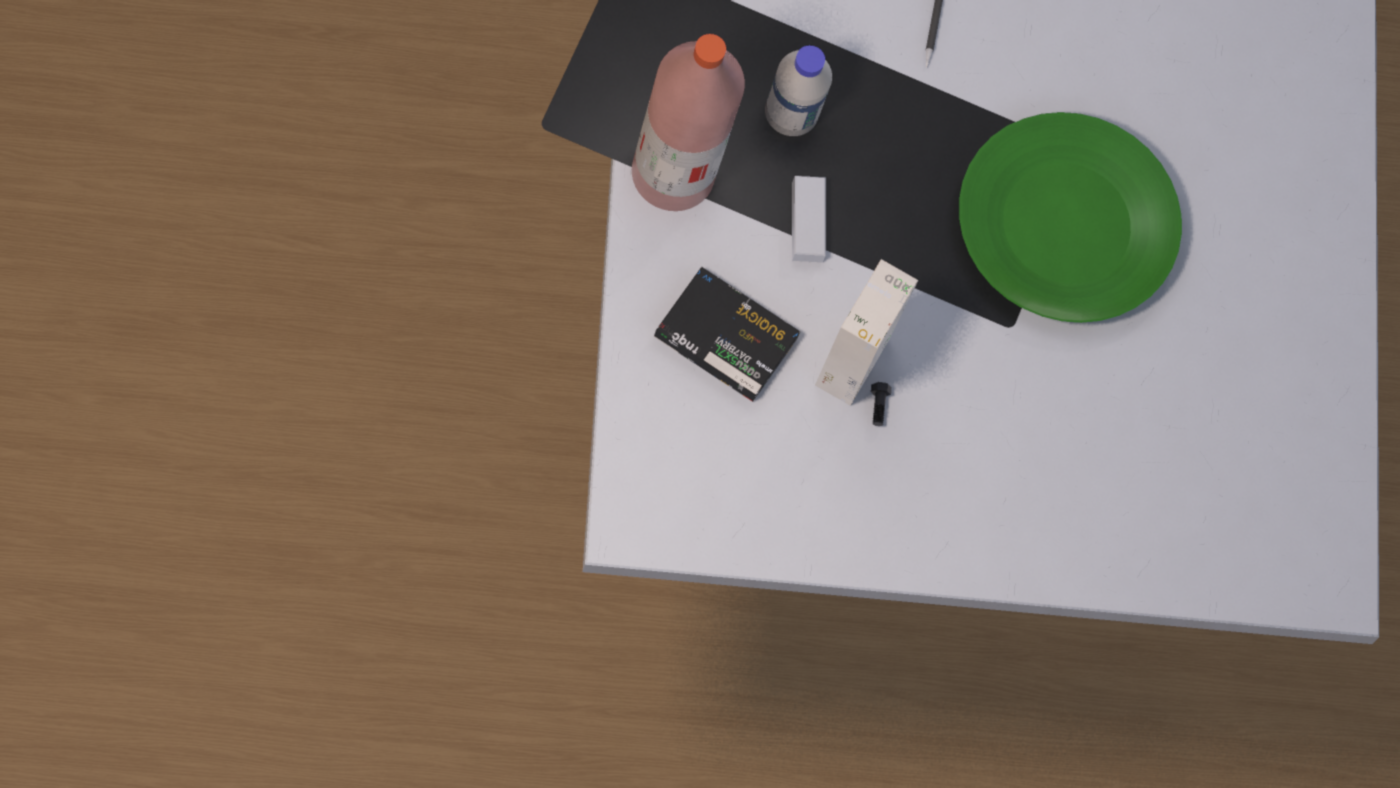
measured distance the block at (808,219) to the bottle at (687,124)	0.25 meters
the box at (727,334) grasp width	0.12 meters
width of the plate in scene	0.24 meters
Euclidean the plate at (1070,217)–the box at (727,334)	0.40 meters
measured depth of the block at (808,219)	4.03 meters
